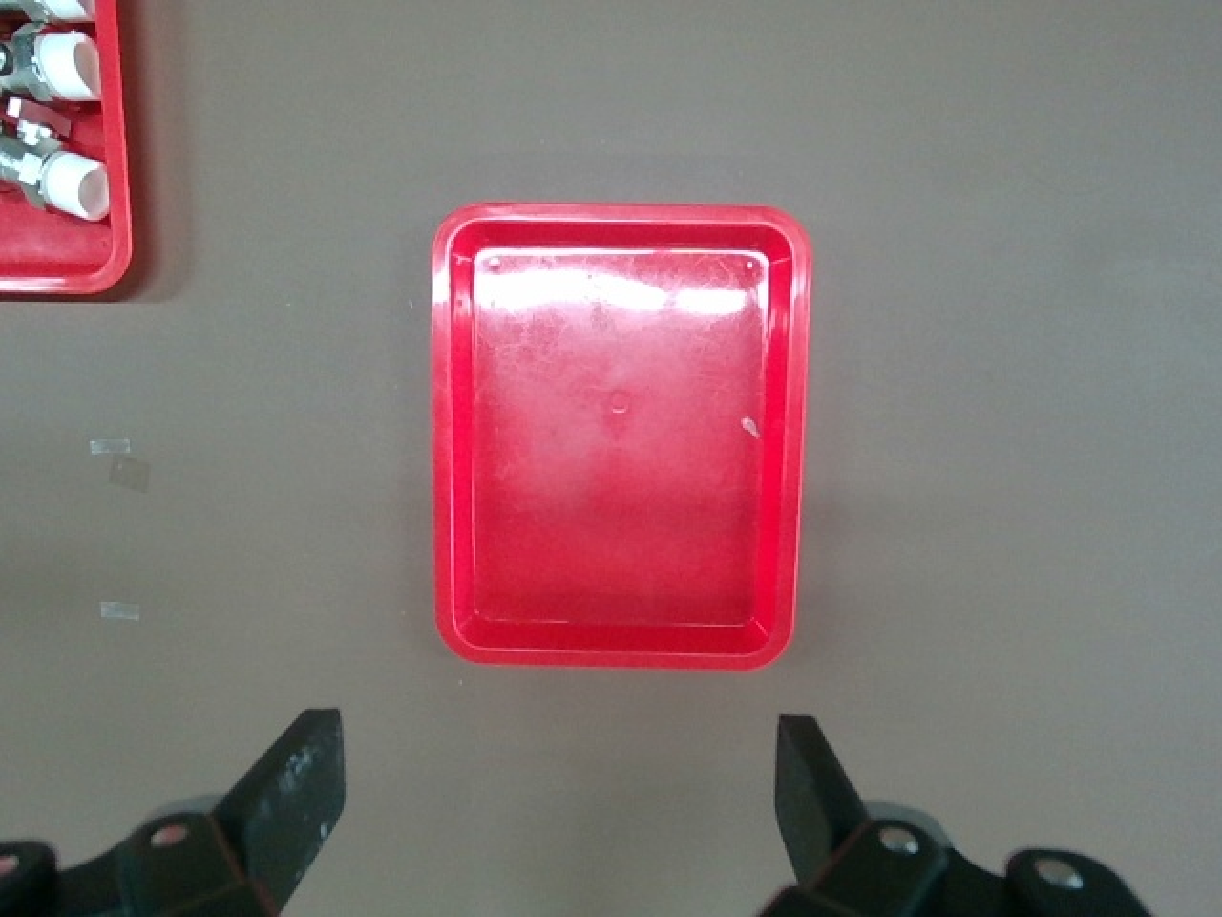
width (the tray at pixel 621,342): 26.3 centimetres
